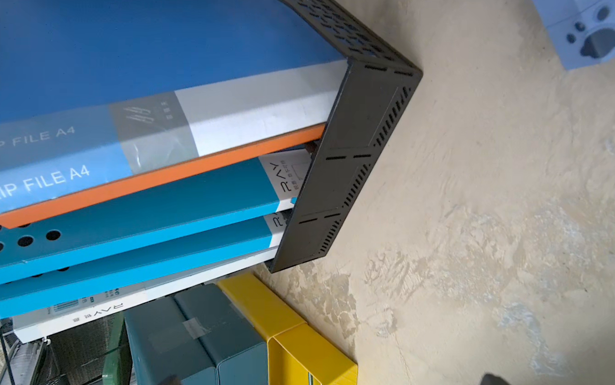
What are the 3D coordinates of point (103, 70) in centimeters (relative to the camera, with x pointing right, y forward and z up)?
(-14.5, 24.2, 8.0)

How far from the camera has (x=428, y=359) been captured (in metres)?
0.308

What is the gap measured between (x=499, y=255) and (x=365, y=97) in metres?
0.166

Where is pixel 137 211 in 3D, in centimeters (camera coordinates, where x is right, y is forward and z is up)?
(-13.9, 26.6, -1.6)

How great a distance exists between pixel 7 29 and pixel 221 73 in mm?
157

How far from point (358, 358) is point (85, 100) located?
0.388m

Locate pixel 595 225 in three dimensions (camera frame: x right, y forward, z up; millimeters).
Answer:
(193, 190, -21)

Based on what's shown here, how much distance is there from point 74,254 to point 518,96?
346 millimetres

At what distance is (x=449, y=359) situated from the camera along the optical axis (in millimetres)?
286

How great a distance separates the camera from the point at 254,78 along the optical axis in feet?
0.848

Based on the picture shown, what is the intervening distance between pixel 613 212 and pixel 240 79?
0.903 ft

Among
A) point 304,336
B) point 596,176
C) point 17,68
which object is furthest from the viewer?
point 304,336

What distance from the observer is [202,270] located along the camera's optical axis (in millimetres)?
337

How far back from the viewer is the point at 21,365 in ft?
1.692

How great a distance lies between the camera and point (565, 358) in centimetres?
20.7

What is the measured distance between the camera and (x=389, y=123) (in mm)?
306

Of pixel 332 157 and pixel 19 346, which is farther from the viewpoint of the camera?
pixel 19 346

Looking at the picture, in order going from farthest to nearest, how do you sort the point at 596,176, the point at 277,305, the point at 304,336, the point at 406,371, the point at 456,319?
the point at 277,305
the point at 304,336
the point at 406,371
the point at 456,319
the point at 596,176

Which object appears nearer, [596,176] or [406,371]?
[596,176]

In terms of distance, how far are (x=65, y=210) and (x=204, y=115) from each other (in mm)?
116

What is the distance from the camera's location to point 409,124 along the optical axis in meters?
0.302

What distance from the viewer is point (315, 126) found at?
0.274 m

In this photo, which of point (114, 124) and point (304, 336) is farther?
point (304, 336)
